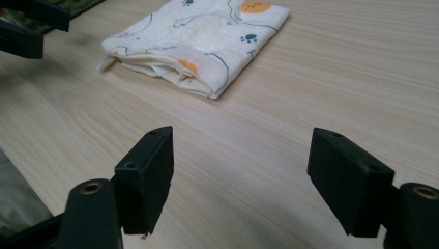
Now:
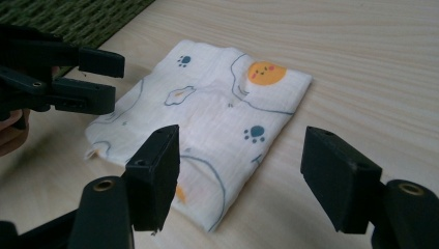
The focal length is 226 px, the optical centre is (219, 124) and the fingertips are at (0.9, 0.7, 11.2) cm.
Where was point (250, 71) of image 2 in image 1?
[242, 6]
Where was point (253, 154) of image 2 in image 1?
[248, 49]
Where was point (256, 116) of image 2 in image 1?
[249, 28]
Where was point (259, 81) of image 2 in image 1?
[250, 11]
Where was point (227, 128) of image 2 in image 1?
[226, 37]
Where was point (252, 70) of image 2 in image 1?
[244, 6]
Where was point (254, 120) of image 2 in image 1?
[247, 31]
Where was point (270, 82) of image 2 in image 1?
[259, 11]
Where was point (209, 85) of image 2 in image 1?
[211, 13]
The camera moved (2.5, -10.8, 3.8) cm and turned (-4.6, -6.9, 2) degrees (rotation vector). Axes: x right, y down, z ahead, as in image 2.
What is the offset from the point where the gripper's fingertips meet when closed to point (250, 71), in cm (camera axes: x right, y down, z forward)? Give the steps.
In image 1: (242, 6)
Lens distortion: small
Corrected for the turn = (242, 6) rotated by (4.6, 6.9, -2) degrees = (267, -22)
Shift in y = -22 - 71 = -93 px
Pixels from centre = -22 - 124 = -146 px
Depth = (focal length * move down - pixels from centre * move ahead) / shift = (226 * (-10.8) - (-146) * 3.8) / (-93) = (-2440.8 - (-554.8)) / (-93) = -1886 / (-93) = 20.3 cm
Right of the camera = (x - centre x) * depth / focal length = (250 - 219) * 20.3 / 226 = 2.8 cm
Down from the camera = (y - centre y) * depth / focal length = (71 - 124) * 20.3 / 226 = -4.8 cm
Offset = (right, down, depth) - fingertips = (2.8, -4.8, 20.3) - (0.9, 0.7, 11.2) = (1.9, -5.5, 9.1) cm
Between the fingers? no
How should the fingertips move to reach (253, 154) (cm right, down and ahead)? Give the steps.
In image 1: (248, 49)
Lens distortion: small
Corrected for the turn = (248, 49) rotated by (4.6, 6.9, -2) degrees = (274, 25)
Shift in y = 25 - 154 = -129 px
Pixels from centre = 25 - 124 = -99 px
Depth = (focal length * move down - pixels from centre * move ahead) / shift = (226 * (-10.8) - (-99) * 3.8) / (-129) = (-2440.8 - (-376.2)) / (-129) = -2064.6 / (-129) = 16.0 cm
Right of the camera = (x - centre x) * depth / focal length = (253 - 219) * 16.0 / 226 = 2.4 cm
Down from the camera = (y - centre y) * depth / focal length = (154 - 124) * 16.0 / 226 = 2.1 cm
Offset = (right, down, depth) - fingertips = (2.4, 2.1, 16.0) - (0.9, 0.7, 11.2) = (1.5, 1.4, 4.8) cm
Between the fingers? no
